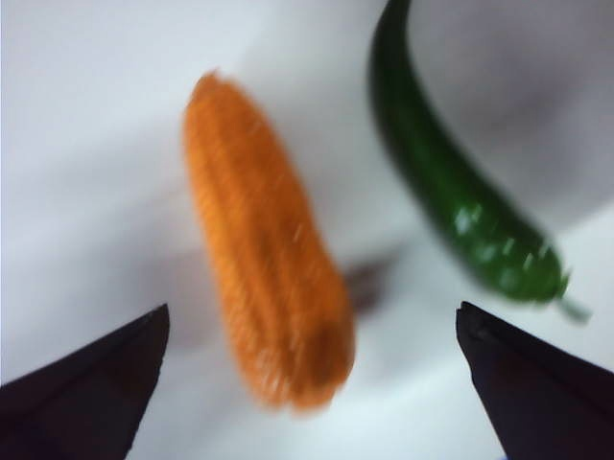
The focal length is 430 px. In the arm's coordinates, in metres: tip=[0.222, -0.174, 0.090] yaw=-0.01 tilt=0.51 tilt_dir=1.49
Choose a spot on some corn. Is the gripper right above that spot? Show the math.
Corn: pixel (269, 287)
Going straight down, the gripper lands at: (312, 316)
Offset right in the image ~ -0.015 m
Offset up in the image ~ 0.010 m
Image right, in the arm's axes = (cos(yaw), sin(yaw)) = (cos(-0.01), sin(-0.01)) = (1.000, -0.010)
Image up, in the arm's axes = (-sin(yaw), cos(yaw)) = (0.010, 1.000)
Move = offset right * image right + offset up * image up = -0.015 * (1.000, -0.010) + 0.010 * (0.010, 1.000) = (-0.015, 0.010) m
Target = tip + move = (0.222, -0.174) + (-0.015, 0.010) = (0.207, -0.164) m
Distance to move = sqrt((-0.015)**2 + 0.010**2) = 0.018 m
Lined up (within 0.02 m)? 0.018 < 0.02, so yes
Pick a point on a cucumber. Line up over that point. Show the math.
Cucumber: pixel (451, 192)
Going straight down, the gripper lands at: (312, 316)
Offset right in the image ~ 0.059 m
Offset up in the image ~ 0.050 m
Image right, in the arm's axes = (cos(yaw), sin(yaw)) = (cos(-0.01), sin(-0.01)) = (1.000, -0.010)
Image up, in the arm's axes = (-sin(yaw), cos(yaw)) = (0.010, 1.000)
Move = offset right * image right + offset up * image up = 0.059 * (1.000, -0.010) + 0.050 * (0.010, 1.000) = (0.059, 0.049) m
Target = tip + move = (0.222, -0.174) + (0.059, 0.049) = (0.281, -0.125) m
Distance to move = sqrt(0.059**2 + 0.049**2) = 0.077 m
Lined up already (within 0.02 m)? 0.077 >= 0.02, so no
